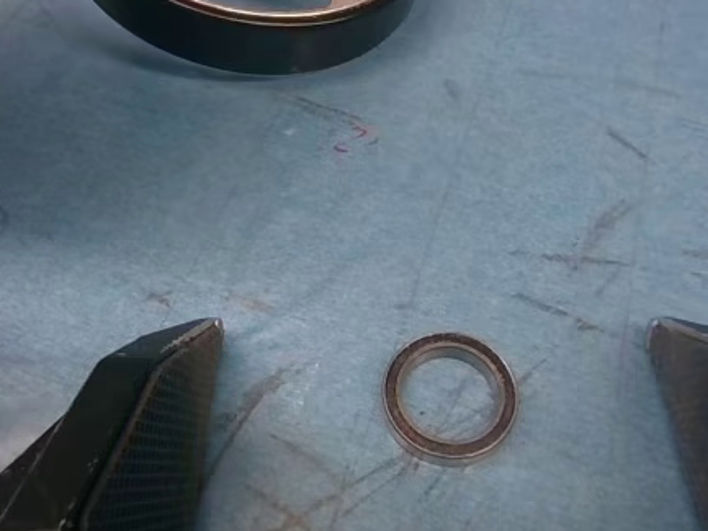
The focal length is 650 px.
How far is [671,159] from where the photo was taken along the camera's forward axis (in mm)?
131

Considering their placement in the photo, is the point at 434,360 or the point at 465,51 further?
the point at 465,51

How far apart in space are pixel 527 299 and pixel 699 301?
0.103 feet

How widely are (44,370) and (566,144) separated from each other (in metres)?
0.105

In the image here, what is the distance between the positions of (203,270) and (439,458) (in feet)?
0.166

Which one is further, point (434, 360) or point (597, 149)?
point (597, 149)

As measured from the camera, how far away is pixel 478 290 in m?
0.113

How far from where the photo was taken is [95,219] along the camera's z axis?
0.118 metres

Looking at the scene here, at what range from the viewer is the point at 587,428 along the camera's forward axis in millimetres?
100

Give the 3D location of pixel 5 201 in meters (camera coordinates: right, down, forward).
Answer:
(-0.065, -0.012, 0.120)

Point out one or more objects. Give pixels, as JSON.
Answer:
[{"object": "small metal ring", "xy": [450, 397]}]

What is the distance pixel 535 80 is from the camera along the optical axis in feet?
0.466

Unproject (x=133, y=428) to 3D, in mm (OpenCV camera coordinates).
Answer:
(-23, 17, 68)

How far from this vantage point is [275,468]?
0.311 feet

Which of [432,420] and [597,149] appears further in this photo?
[597,149]

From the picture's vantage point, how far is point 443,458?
0.315 feet

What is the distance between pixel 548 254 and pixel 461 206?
1.8 centimetres

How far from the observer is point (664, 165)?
0.130 meters
